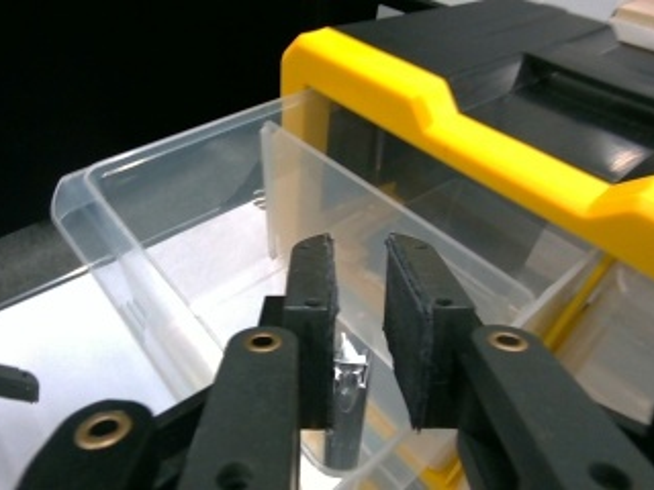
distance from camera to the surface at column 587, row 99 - 16 centimeters
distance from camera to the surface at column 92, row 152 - 134 centimeters
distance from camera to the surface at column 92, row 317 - 44 centimeters
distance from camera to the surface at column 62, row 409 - 37 centimeters
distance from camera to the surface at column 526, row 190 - 12 centimeters
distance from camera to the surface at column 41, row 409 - 37 centimeters
